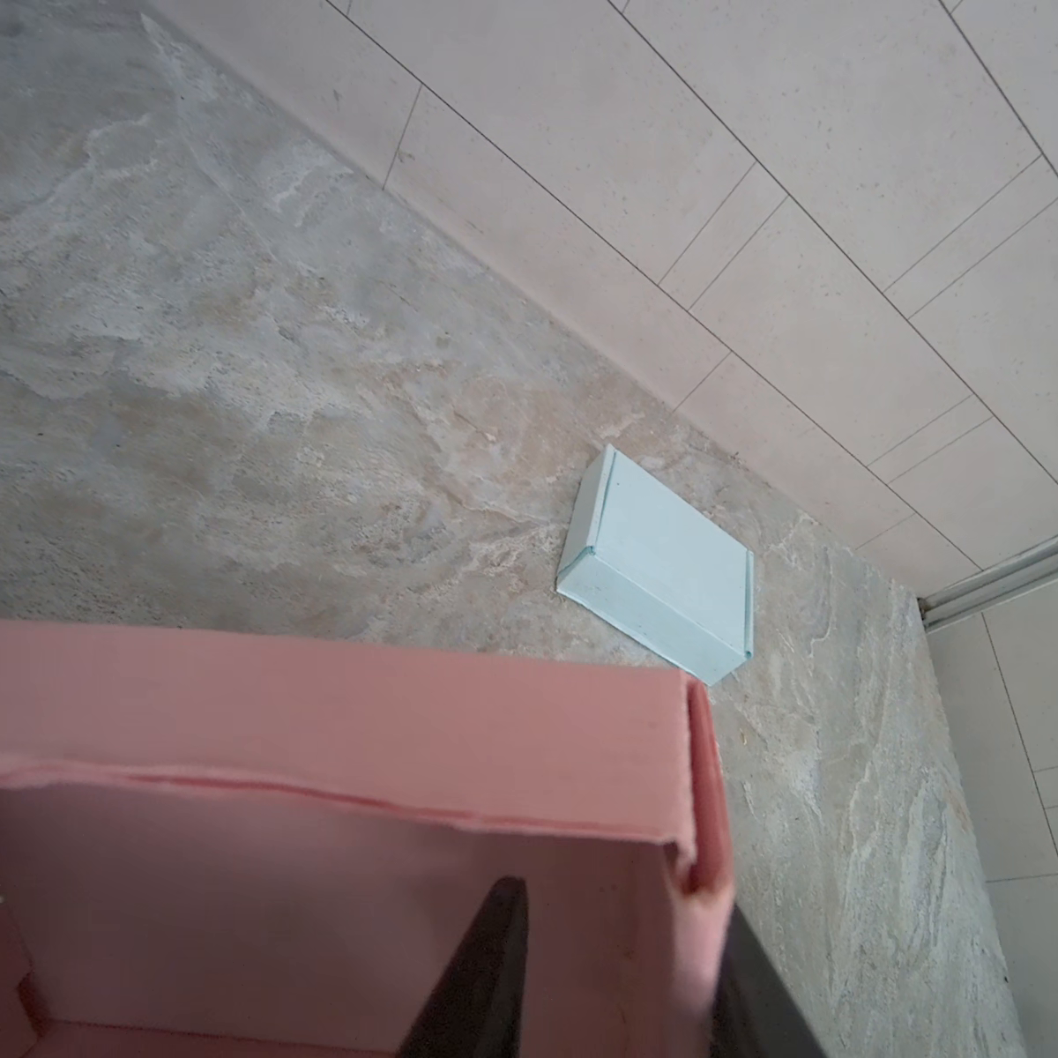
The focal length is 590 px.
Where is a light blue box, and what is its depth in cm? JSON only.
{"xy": [654, 567], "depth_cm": 42.0}
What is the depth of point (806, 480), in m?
0.702
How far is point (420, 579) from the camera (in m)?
0.353
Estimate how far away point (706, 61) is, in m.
0.431
